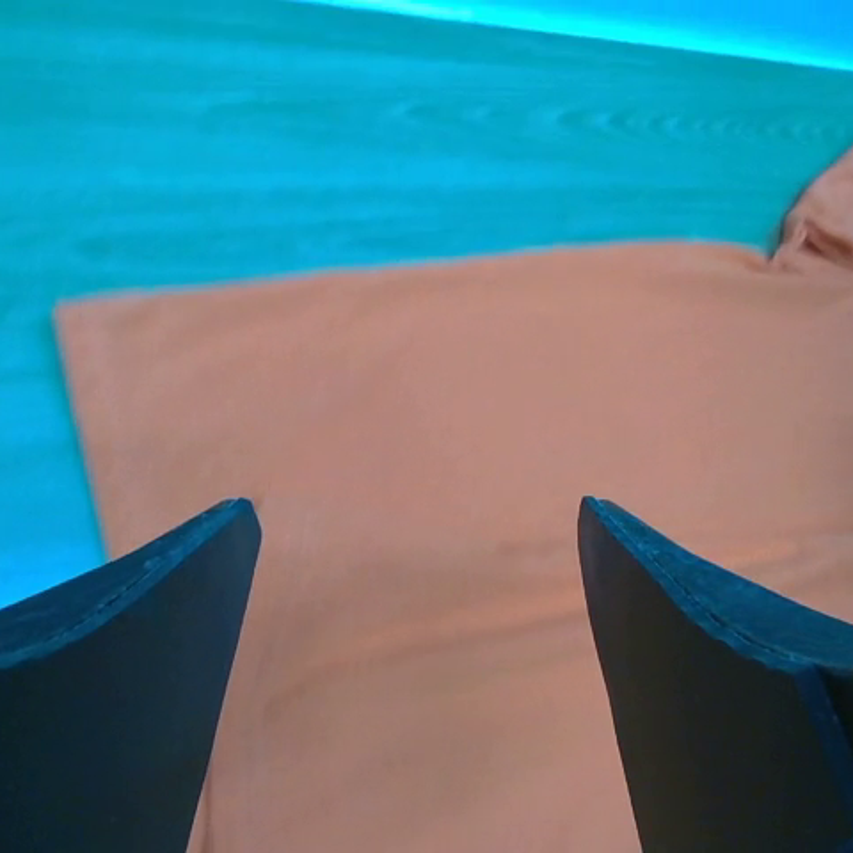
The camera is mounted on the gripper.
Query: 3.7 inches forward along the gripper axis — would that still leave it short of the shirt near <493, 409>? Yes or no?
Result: yes
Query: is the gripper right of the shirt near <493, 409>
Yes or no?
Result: no
